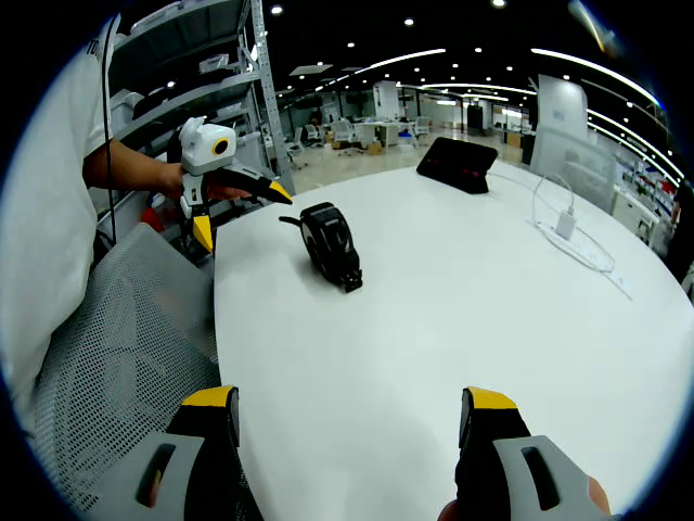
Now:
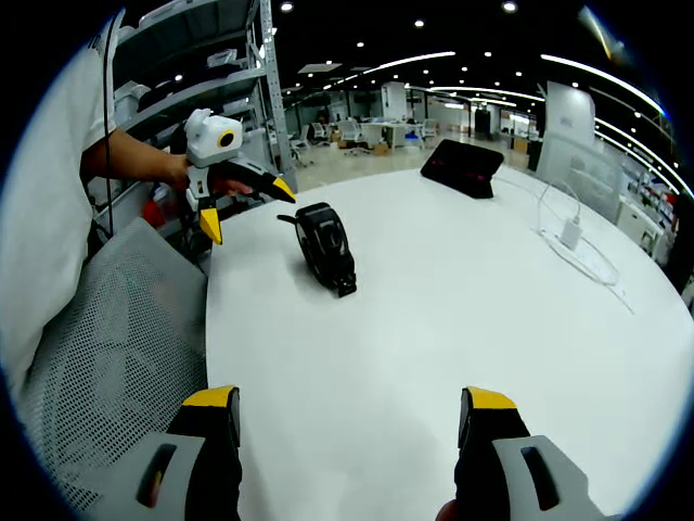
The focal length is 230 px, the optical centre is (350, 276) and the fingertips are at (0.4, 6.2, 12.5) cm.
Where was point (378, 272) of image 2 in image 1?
[380, 271]
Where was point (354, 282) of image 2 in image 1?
[360, 278]
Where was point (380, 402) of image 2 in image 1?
[381, 402]
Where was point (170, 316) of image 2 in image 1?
[177, 319]
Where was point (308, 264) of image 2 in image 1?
[314, 262]
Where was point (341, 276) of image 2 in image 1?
[347, 272]
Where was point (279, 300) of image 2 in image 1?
[283, 299]
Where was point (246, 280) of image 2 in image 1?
[251, 281]
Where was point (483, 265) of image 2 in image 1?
[482, 258]
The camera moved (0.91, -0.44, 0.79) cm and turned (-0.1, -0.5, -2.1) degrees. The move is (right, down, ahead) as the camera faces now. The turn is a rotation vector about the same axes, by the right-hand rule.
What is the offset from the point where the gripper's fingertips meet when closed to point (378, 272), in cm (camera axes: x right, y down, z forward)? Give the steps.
Same point in image 1: (380, 271)
Lens distortion: small
With the camera's turn undone = (380, 271) rotated by (0.1, 0.5, 2.1) degrees = (382, 272)
Parallax in x = 382 − 378 = 4 px, too small to triangulate
Depth by eye ≈ 28.9 cm
Right of the camera = (x − centre x) × depth ÷ focal length = (378 − 350) × 28.9 ÷ 230 = 3.5 cm
Down from the camera = (y − centre y) × depth ÷ focal length = (272 − 276) × 28.9 ÷ 230 = -0.5 cm
Offset = (right, down, depth) − fingertips = (3.5, -0.5, 28.9) − (0.4, 6.2, 12.5) = (3.1, -6.7, 16.4) cm
Would closing now pinch that exact spot? no
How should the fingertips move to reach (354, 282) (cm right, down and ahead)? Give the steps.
Same point in image 1: (360, 278)
Lens distortion: small
With the camera's turn undone = (360, 278) rotated by (0.1, 0.5, 2.1) degrees = (362, 278)
Parallax in x = 362 − 354 = 8 px, too small to triangulate
Depth by eye ≈ 26.6 cm
Right of the camera = (x − centre x) × depth ÷ focal length = (354 − 350) × 26.6 ÷ 230 = 0.5 cm
Down from the camera = (y − centre y) × depth ÷ focal length = (282 − 276) × 26.6 ÷ 230 = 0.7 cm
Offset = (right, down, depth) − fingertips = (0.5, 0.7, 26.6) − (0.4, 6.2, 12.5) = (0.1, -5.5, 14.1) cm
Would closing now pinch that exact spot? no
